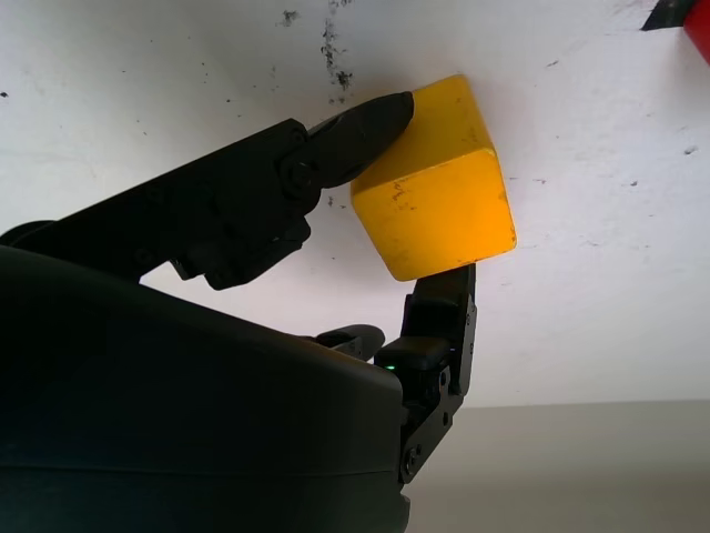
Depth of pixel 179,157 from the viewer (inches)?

7.4 in.

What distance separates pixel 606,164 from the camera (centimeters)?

20.2 cm.

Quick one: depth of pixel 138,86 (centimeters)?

15.7 cm.

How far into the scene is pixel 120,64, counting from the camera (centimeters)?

15.0 cm.

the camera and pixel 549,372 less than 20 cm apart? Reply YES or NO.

NO.

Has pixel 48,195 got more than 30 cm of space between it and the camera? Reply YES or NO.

NO.

